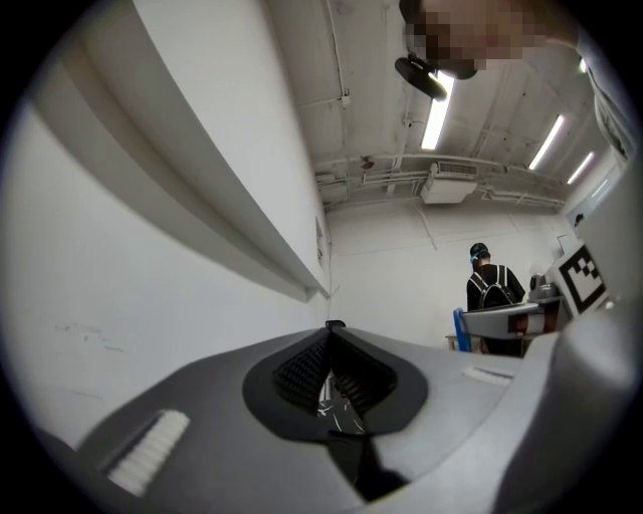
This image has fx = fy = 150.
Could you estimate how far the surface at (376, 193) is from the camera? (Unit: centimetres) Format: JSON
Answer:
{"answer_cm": 250.4}
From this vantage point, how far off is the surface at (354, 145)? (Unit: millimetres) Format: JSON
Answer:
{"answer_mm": 1762}
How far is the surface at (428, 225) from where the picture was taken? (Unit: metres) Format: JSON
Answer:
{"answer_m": 2.233}
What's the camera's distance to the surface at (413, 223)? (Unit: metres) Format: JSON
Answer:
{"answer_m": 2.284}
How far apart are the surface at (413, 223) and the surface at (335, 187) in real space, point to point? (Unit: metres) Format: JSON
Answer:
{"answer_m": 1.416}
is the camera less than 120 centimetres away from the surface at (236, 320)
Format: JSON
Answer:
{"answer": true}
